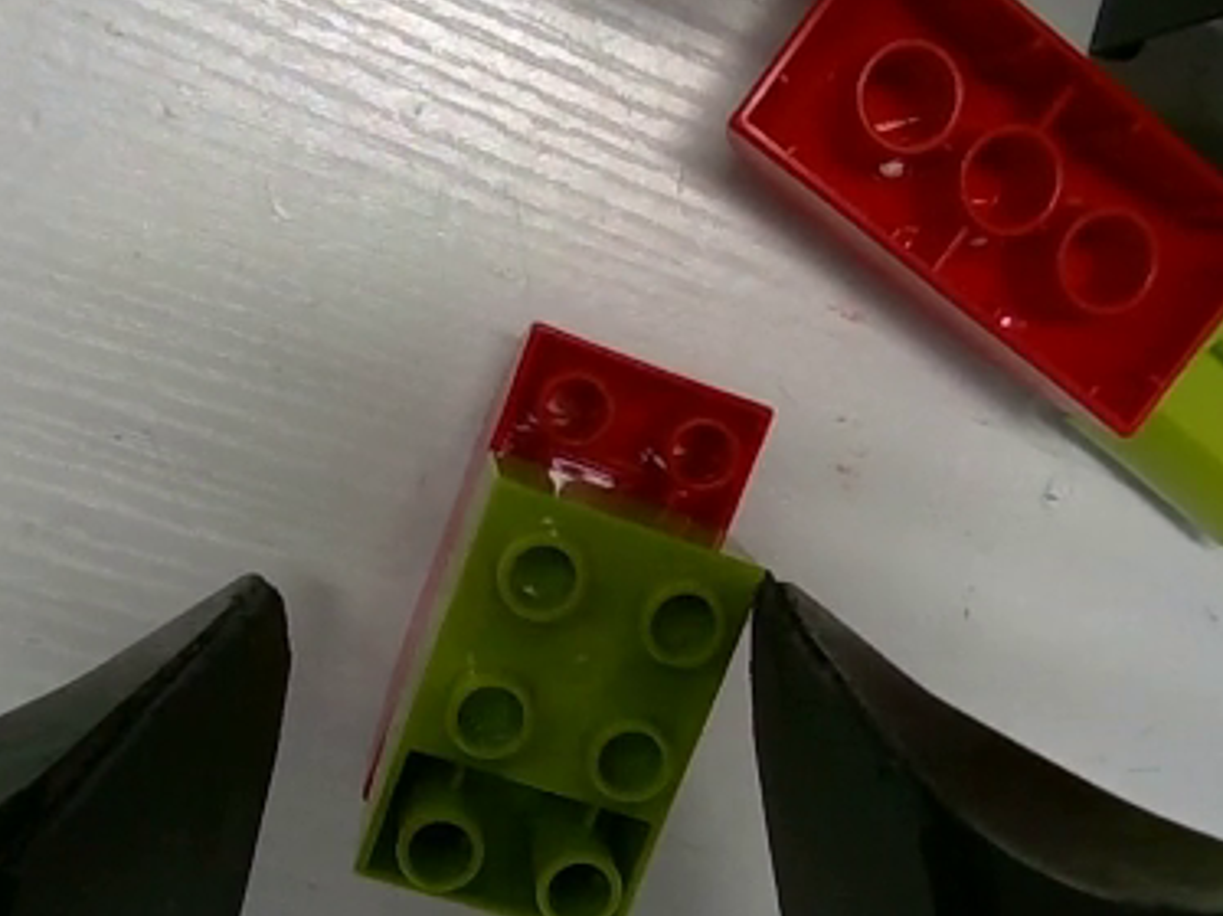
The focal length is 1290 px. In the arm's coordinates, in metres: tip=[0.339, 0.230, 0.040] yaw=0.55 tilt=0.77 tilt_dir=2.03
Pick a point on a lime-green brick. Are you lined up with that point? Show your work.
Lime-green brick: pixel (557, 711)
Spot straight below the gripper: (515, 612)
Error right in the image ≈ 0.004 m
Error up in the image ≈ -0.008 m
Image right, in the arm's axes = (cos(yaw), sin(yaw)) = (cos(0.55), sin(0.55)) = (0.853, 0.523)
Image up, in the arm's axes = (-sin(yaw), cos(yaw)) = (-0.523, 0.853)
Move = error right × image right + error up × image up = 0.004 × (0.853, 0.523) + (-0.008) × (-0.523, 0.853) = (0.008, -0.005) m
New position = tip + move = (0.339, 0.230) + (0.008, -0.005) = (0.347, 0.225) m
Distance to move = √(0.008² + (-0.005)²) = 0.009 m
Lined up (within 0.02 m)? 0.009 < 0.02, so yes
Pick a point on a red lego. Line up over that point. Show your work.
Red lego: pixel (956, 139)
Spot straight below the gripper: (515, 612)
Error right in the image ≈ 0.053 m
Error up in the image ≈ 0.056 m
Image right, in the arm's axes = (cos(yaw), sin(yaw)) = (cos(0.55), sin(0.55)) = (0.853, 0.523)
Image up, in the arm's axes = (-sin(yaw), cos(yaw)) = (-0.523, 0.853)
Move = error right × image right + error up × image up = 0.053 × (0.853, 0.523) + 0.056 × (-0.523, 0.853) = (0.016, 0.075) m
New position = tip + move = (0.339, 0.230) + (0.016, 0.075) = (0.355, 0.305) m
Distance to move = √(0.016² + 0.075²) = 0.077 m
Lined up before moving (within 0.02 m)? 0.077 ≥ 0.02, so no
